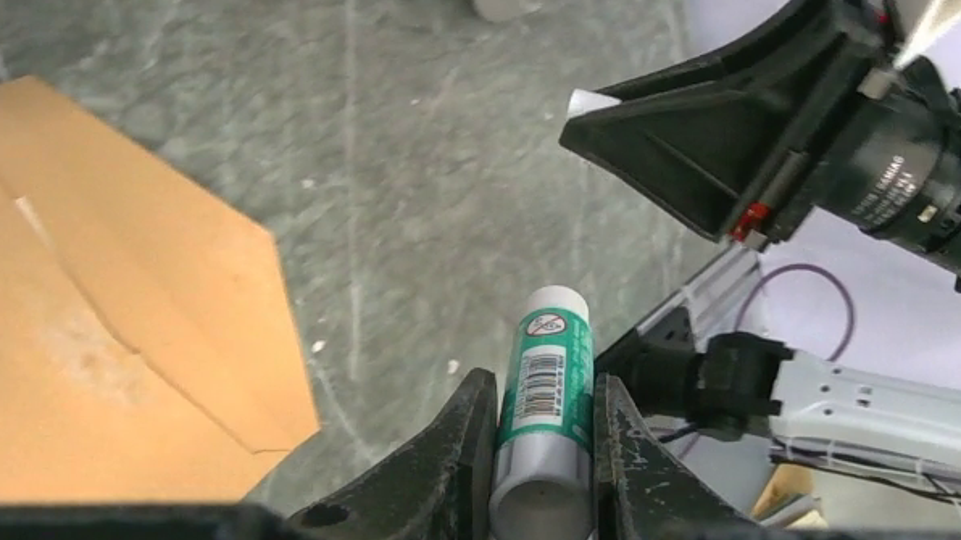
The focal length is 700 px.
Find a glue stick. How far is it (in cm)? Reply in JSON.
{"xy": [542, 460], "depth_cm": 9.6}
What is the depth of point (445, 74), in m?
0.479
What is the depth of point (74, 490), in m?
0.314
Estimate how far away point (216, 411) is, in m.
0.362
